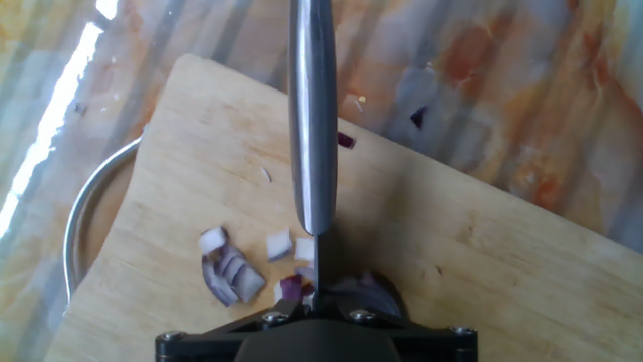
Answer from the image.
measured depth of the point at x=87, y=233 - 29.3 cm
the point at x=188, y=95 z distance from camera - 27.5 cm
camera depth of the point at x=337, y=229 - 27.6 cm
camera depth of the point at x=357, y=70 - 29.1 cm
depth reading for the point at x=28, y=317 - 29.3 cm
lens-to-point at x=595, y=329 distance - 27.4 cm
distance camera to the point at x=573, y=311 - 27.4 cm
